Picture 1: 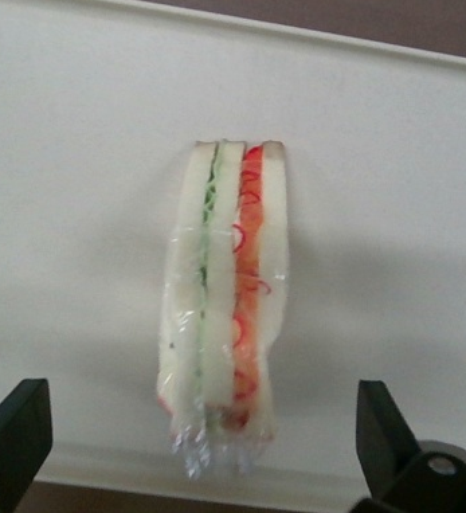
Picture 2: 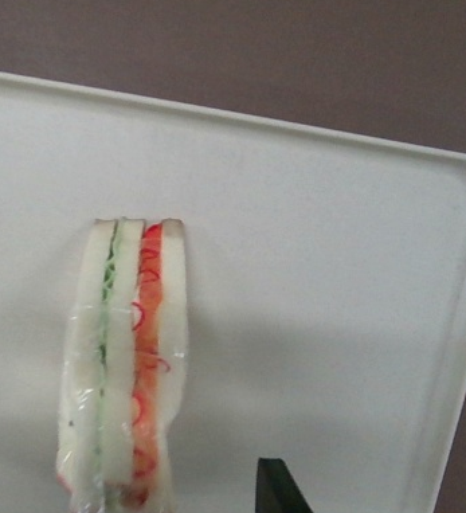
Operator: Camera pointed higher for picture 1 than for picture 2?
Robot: no
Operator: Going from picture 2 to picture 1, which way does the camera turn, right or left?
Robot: left
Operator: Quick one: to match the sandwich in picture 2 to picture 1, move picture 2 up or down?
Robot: up
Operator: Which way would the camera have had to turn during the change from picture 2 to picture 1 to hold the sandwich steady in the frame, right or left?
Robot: right
